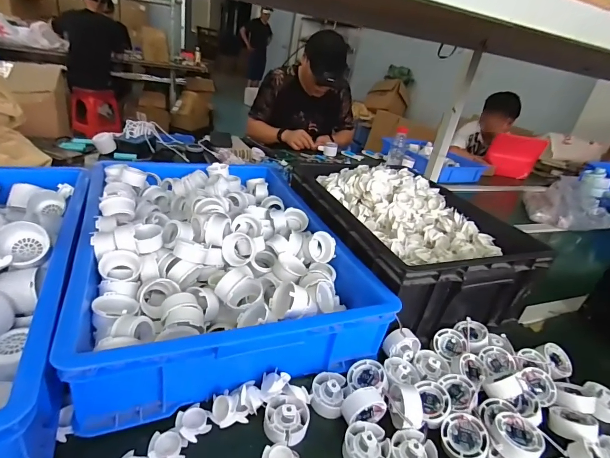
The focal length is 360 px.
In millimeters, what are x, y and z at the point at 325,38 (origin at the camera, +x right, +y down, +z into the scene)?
(83, -764, 1436)

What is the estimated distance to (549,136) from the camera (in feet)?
6.728

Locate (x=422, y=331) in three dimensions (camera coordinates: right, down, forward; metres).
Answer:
(0.202, 0.177, 0.618)

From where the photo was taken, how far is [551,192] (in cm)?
132.2

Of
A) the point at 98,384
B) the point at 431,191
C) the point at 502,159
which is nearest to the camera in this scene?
the point at 98,384

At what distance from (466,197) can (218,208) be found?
1.190 meters

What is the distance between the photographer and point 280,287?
0.511 meters

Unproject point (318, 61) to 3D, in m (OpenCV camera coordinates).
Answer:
(0.057, -0.690, 1.473)

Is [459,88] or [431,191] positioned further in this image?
[459,88]

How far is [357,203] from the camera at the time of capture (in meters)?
0.761

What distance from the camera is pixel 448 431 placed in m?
0.453

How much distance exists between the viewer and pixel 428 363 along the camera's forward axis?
55.4cm

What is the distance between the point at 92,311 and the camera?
445 millimetres

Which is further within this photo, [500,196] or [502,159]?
[502,159]

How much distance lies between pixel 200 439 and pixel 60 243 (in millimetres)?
329

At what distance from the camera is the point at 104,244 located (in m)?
0.522

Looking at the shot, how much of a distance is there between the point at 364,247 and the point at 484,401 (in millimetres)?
273

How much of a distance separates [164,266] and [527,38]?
1.194 m

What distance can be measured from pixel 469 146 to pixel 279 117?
104.5cm

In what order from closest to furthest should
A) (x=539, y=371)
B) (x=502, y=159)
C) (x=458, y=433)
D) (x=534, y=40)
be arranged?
(x=458, y=433) → (x=539, y=371) → (x=534, y=40) → (x=502, y=159)

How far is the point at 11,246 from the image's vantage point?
0.491 metres

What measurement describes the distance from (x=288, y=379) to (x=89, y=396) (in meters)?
0.226
